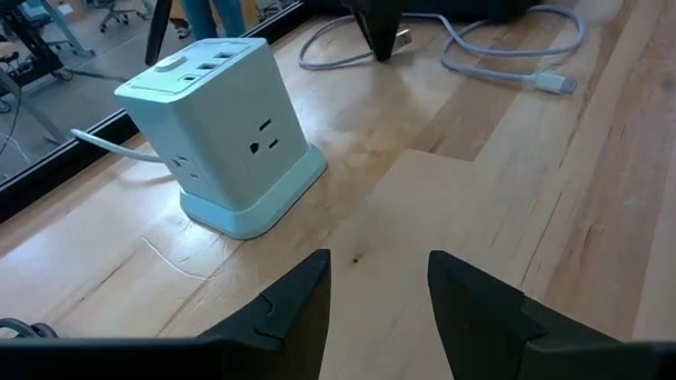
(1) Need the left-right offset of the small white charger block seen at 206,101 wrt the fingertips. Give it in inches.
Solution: For the small white charger block seen at 206,101: 3 inches to the left.
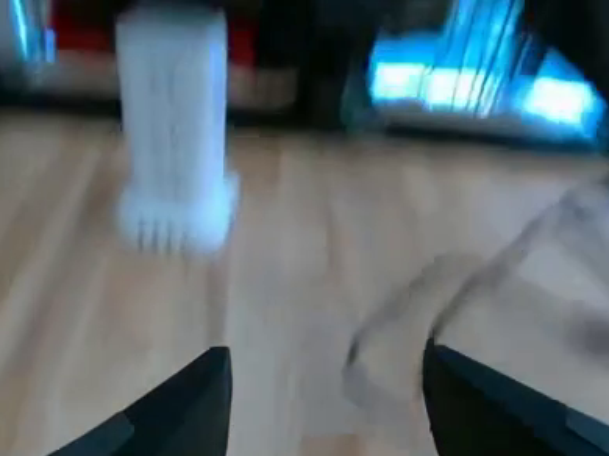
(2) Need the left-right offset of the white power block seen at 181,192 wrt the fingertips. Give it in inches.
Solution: For the white power block seen at 181,192: 3 inches to the left.
